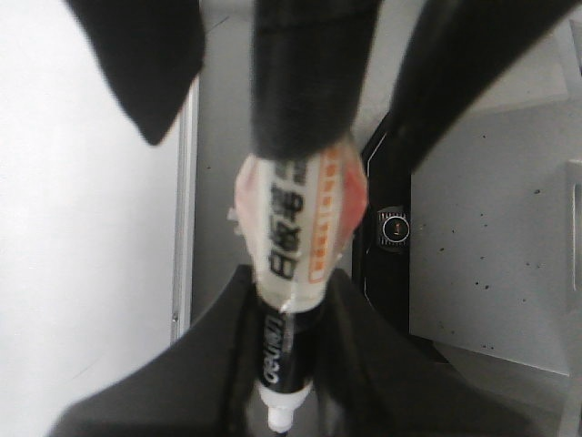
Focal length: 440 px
which nearer pixel (x=55, y=241) or pixel (x=136, y=252): pixel (x=55, y=241)
pixel (x=271, y=173) z-depth: 79 mm
farther from lens, pixel (x=82, y=144) or pixel (x=429, y=160): pixel (x=429, y=160)
pixel (x=136, y=252)–pixel (x=82, y=144) distance: 85 mm
closer to camera (pixel (x=180, y=333) vs pixel (x=80, y=89)): pixel (x=80, y=89)
